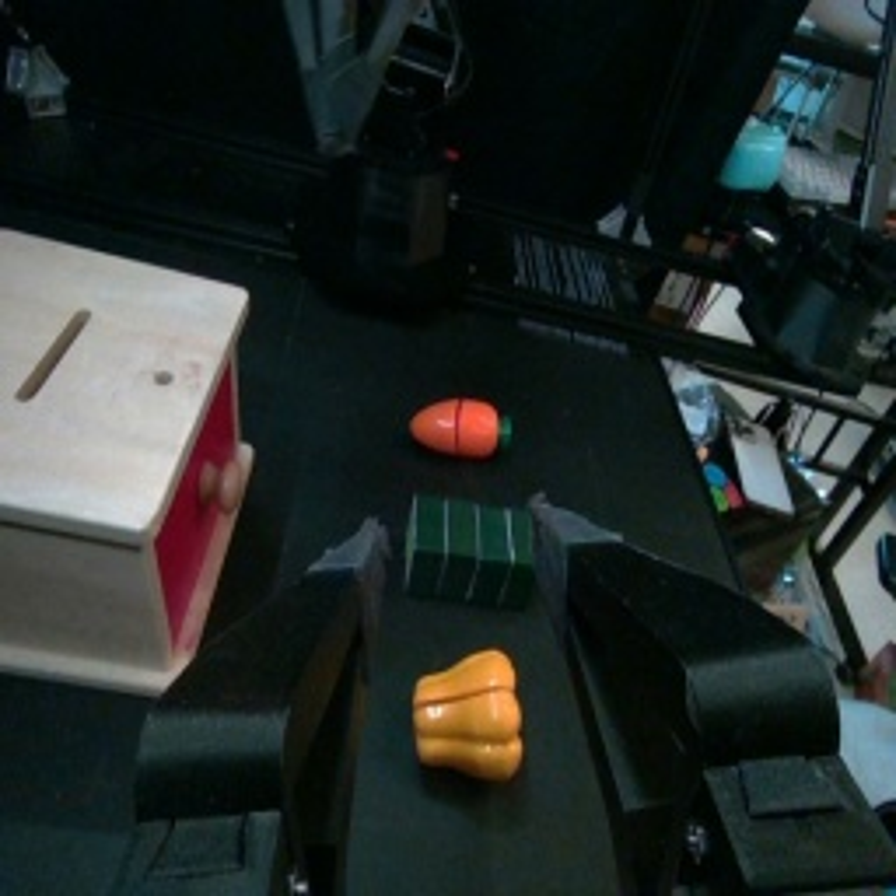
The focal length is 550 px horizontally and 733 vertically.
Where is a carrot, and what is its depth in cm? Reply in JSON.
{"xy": [460, 428], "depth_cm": 41.7}
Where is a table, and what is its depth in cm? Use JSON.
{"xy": [316, 351], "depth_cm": 47.2}
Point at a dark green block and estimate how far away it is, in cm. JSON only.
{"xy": [467, 547], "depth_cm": 33.9}
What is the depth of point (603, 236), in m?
0.699
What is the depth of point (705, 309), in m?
0.802
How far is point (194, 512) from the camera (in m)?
0.290
